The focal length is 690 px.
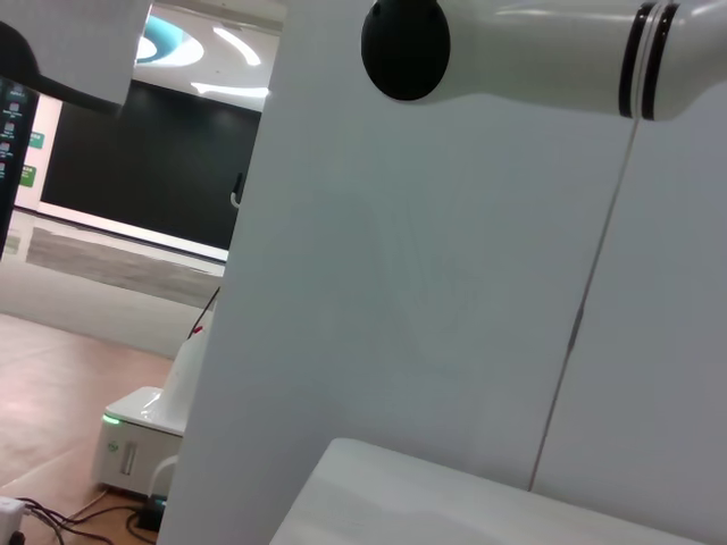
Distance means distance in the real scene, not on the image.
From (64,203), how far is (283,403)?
4.012m

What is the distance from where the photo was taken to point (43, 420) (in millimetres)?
2053

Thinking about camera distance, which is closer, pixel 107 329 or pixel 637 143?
pixel 637 143

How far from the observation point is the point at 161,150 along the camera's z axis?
4150 millimetres

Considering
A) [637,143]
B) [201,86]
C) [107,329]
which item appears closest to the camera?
[637,143]

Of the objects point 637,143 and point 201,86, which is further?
point 201,86

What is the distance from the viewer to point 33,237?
3.975 m

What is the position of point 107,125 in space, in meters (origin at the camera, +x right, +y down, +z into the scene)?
(-1.585, -0.896, 4.168)

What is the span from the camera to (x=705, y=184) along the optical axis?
0.653m

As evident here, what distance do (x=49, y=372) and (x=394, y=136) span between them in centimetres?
217.9

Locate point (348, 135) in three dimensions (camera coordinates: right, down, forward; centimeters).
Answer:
(-2.2, -13.5, 66.9)

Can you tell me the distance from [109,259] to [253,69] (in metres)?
1.374

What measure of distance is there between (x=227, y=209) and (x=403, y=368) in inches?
142.14

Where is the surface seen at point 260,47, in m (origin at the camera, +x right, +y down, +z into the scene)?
(-0.636, -1.309, 3.981)

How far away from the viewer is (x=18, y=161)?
0.951m

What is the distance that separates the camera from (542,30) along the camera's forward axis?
0.306 metres

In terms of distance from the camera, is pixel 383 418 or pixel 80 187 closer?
pixel 383 418

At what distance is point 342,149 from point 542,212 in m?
0.203

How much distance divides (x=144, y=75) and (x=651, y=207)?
3.908 metres

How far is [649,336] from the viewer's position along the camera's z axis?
67.2 cm

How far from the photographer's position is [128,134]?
415.9cm

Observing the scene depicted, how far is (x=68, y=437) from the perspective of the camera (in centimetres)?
199.0

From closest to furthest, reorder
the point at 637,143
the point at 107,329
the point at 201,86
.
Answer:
the point at 637,143
the point at 107,329
the point at 201,86
